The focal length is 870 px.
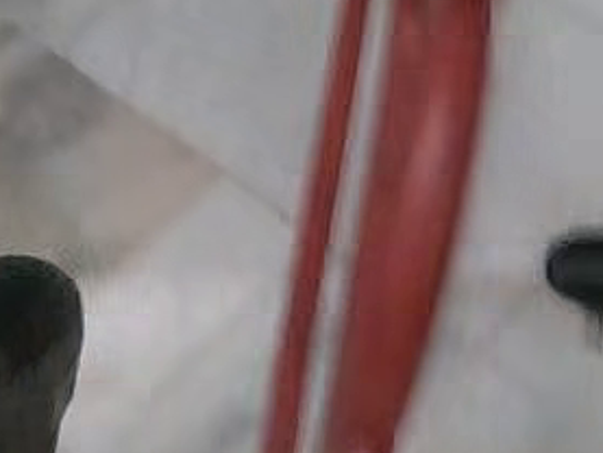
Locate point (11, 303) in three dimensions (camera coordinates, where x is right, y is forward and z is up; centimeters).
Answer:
(-2.9, 8.7, -0.8)

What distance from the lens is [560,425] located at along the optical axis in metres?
0.67

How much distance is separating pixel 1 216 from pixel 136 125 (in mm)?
153

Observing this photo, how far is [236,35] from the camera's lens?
822 mm

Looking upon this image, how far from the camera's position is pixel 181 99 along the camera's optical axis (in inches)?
31.98

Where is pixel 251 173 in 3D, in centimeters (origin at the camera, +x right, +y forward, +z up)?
(-4.4, 77.9, 4.6)

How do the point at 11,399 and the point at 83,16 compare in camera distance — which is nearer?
the point at 11,399

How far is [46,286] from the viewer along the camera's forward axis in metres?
0.10

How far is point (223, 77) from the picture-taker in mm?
812

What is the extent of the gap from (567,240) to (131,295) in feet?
1.23

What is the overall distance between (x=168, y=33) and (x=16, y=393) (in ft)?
2.58

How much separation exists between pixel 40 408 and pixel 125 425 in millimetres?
675

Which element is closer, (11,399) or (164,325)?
(11,399)

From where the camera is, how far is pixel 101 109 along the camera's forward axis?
2.698 feet

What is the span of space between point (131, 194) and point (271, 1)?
0.736 ft

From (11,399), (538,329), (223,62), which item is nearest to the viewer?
(11,399)

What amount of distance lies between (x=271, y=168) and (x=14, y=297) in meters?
0.69

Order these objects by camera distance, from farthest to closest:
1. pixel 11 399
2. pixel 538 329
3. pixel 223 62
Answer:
pixel 223 62
pixel 538 329
pixel 11 399

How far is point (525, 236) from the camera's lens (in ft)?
2.36

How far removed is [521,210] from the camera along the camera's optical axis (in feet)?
2.38

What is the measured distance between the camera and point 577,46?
75.6cm

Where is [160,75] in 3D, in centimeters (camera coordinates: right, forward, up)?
(-13.2, 82.3, 14.1)
